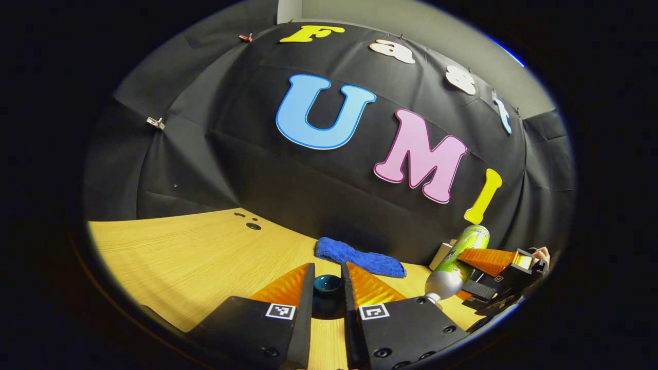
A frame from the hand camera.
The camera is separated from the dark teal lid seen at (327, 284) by 12 cm.
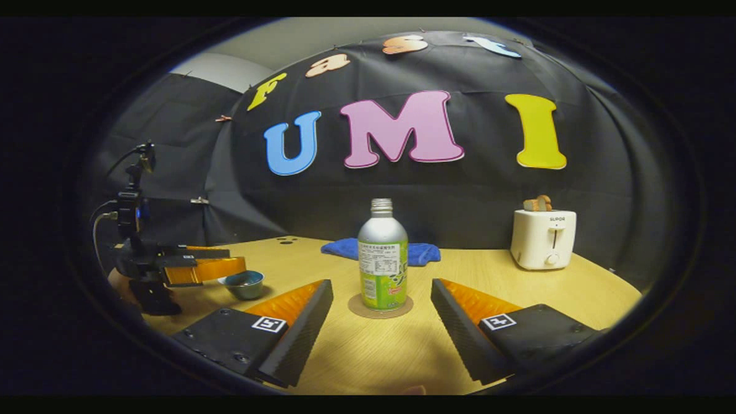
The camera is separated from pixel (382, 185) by 55 cm.
